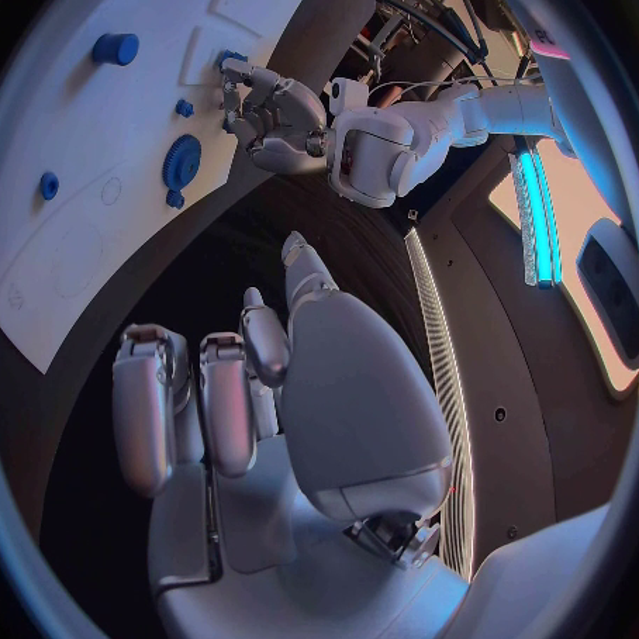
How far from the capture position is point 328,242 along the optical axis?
1.246 metres

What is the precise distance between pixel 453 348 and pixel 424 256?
1.257 meters

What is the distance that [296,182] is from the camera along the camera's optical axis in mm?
1380

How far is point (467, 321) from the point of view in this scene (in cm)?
136.6

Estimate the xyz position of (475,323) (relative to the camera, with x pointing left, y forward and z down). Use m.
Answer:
(-1.323, 1.298, 0.022)

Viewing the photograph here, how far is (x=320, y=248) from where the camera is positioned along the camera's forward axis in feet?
3.781

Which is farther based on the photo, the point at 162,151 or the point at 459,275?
the point at 459,275

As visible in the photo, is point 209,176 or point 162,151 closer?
point 162,151

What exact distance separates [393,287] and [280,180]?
1.193 meters

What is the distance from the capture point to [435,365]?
148.3 cm

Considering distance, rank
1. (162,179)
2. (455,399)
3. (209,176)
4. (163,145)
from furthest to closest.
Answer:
(455,399)
(209,176)
(162,179)
(163,145)

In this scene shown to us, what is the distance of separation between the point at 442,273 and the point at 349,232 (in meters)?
1.193

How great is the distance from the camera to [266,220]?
0.965m

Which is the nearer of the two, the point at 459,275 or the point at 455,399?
the point at 455,399

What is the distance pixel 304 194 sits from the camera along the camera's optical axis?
1.360m

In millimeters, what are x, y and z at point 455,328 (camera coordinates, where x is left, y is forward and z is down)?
(-1225, 1456, 64)

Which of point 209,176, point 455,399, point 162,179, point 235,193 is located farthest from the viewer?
point 455,399

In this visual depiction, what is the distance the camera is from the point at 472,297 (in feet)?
4.645

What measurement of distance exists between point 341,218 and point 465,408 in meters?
1.570

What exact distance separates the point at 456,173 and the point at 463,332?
7.614ft

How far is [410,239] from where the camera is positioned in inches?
107.25

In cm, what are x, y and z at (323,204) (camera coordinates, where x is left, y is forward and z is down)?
(-3.5, 146.9, -76.7)

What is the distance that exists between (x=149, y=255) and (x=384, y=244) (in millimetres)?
2173
